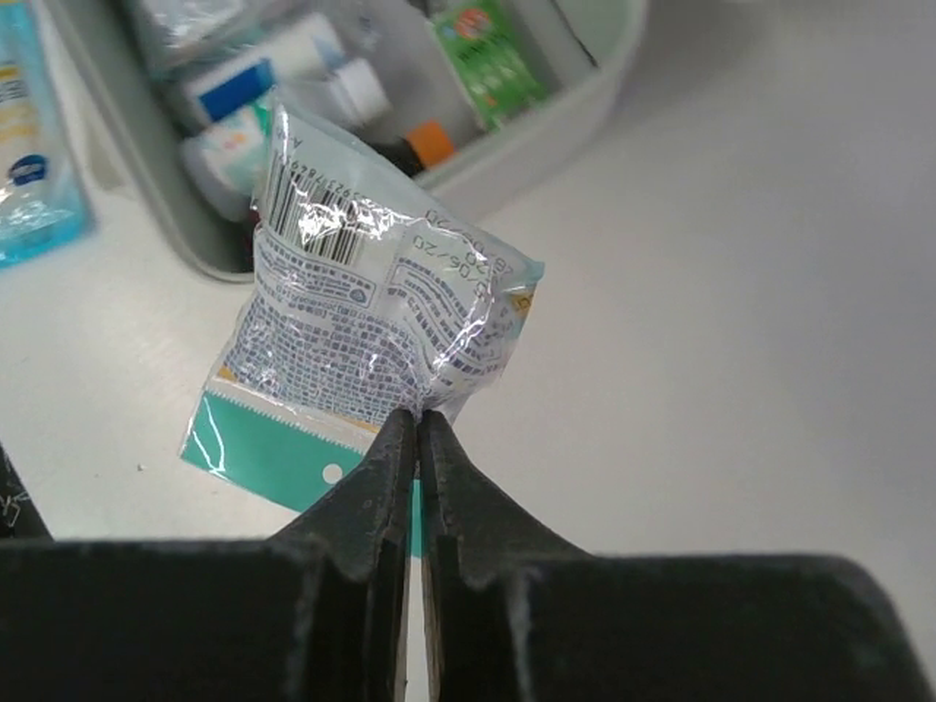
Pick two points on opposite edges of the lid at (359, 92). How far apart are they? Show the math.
Actual size: about 2.8 cm
Edges: (345, 65), (372, 118)
Size in pixels = sqrt((372 - 345)^2 + (118 - 65)^2) = 59 px
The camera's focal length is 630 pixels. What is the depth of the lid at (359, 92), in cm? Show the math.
Distance from the camera = focal length * actual size / size in pixels = 630 * 2.8 / 59 = 29.9 cm
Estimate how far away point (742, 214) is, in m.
0.315
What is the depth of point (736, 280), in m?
0.315
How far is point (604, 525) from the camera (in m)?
0.321
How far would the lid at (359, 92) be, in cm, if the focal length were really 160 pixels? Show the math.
Distance from the camera = focal length * actual size / size in pixels = 160 * 2.8 / 59 = 7.6 cm
